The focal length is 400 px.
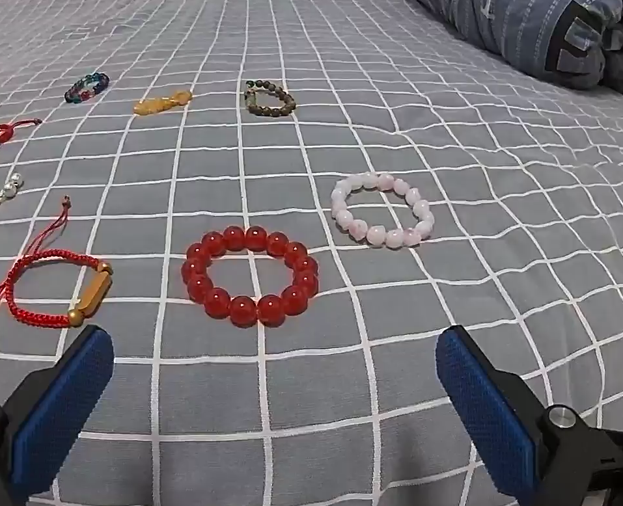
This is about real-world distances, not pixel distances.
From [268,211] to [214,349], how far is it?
0.109 metres

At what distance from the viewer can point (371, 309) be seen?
0.675 feet

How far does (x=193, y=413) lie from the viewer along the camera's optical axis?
6.27 inches

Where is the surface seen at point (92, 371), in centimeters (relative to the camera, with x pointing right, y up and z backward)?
(-5.7, -3.3, -9.2)

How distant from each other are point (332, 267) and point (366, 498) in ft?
0.417

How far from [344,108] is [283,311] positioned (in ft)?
0.799

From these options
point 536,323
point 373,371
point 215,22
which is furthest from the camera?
point 215,22

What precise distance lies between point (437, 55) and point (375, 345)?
537mm

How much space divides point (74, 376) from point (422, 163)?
29.6 cm

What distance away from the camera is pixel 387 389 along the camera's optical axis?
0.174 metres

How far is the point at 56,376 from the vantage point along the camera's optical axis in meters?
0.077

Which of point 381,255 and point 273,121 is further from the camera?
point 273,121

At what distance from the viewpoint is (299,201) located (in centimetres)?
27.0

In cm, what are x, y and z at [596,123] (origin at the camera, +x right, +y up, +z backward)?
(37.4, 15.5, -40.3)

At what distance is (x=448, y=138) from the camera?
0.348 m

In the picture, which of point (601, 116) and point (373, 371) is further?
point (601, 116)

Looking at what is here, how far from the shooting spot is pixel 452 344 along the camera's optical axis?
0.355 feet

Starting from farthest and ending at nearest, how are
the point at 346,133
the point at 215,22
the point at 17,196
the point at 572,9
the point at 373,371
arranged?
the point at 215,22 > the point at 572,9 > the point at 346,133 > the point at 17,196 > the point at 373,371

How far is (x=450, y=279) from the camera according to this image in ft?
0.758

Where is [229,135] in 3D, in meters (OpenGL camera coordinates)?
(-0.068, 0.097, -0.318)

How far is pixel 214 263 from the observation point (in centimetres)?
22.4

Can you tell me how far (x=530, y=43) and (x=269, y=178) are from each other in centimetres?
52.5

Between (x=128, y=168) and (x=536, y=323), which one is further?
(x=128, y=168)
